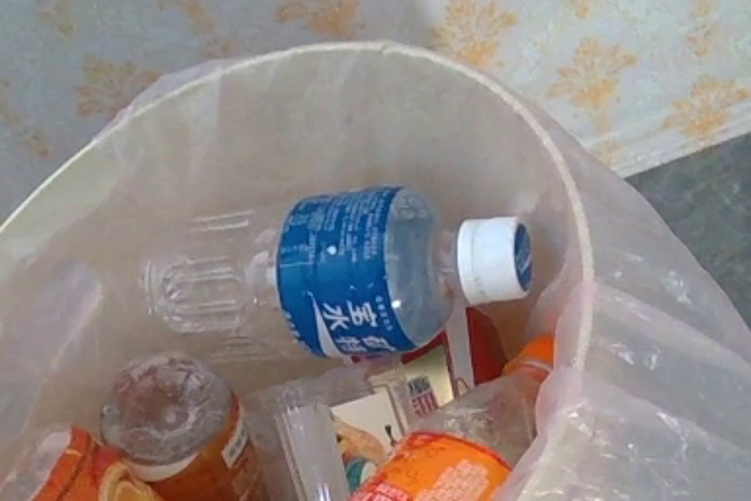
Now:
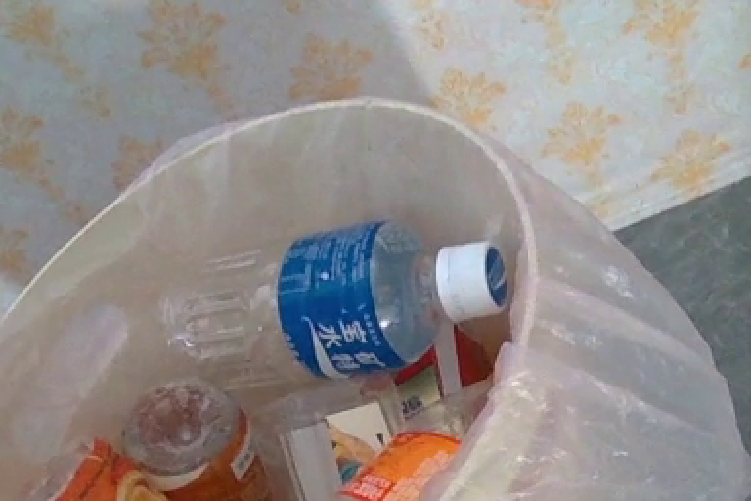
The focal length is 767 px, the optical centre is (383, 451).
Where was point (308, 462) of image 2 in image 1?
[309, 456]
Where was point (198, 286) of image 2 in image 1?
[183, 250]
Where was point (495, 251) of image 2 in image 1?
[524, 228]
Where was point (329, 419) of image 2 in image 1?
[334, 411]
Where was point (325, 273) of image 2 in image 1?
[333, 246]
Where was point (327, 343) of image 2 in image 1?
[332, 325]
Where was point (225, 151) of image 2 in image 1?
[215, 93]
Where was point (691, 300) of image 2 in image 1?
[697, 261]
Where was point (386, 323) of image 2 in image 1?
[398, 304]
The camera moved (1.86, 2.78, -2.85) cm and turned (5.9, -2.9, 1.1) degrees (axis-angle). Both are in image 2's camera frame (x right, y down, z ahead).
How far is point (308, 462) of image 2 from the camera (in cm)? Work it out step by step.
In image 1: (309, 456)
Lens distortion: small
With the camera's turn undone = (309, 456) rotated by (-5.9, 2.9, -1.1) degrees = (349, 536)
Shift in y = 536 − 462 = 74 px
Pixels from centre = 536 − 451 = 85 px
Depth = (focal length × move down − pixels from centre × move ahead) ÷ shift = (767 × 2.78 − 85 × (-2.85)) ÷ 74 = (2132.26 − (-242.25)) ÷ 74 = 2374.51 ÷ 74 = 32.1 cm
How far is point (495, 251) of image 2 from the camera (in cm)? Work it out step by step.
In image 1: (524, 228)
Lens distortion: small
With the camera's turn undone = (524, 228) rotated by (-5.9, 2.9, -1.1) degrees = (557, 307)
Shift in x = 557 − 495 = 62 px
Pixels from centre = 557 − 383 = 174 px
Depth = (focal length × move right − pixels from centre × move ahead) ÷ shift = (767 × 1.86 − 174 × (-2.85)) ÷ 62 = (1426.62 − (-495.9)) ÷ 62 = 1922.52 ÷ 62 = 31.0 cm
